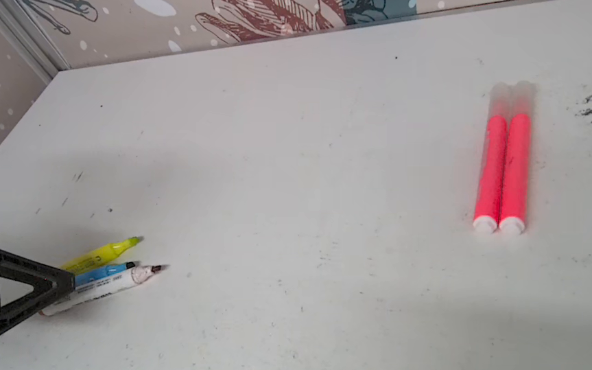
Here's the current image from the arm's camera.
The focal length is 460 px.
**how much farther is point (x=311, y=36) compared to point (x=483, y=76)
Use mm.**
150 mm

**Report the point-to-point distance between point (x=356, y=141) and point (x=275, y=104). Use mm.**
121 mm

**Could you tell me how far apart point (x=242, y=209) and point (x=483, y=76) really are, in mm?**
242 mm

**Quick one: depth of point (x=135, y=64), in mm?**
707 mm

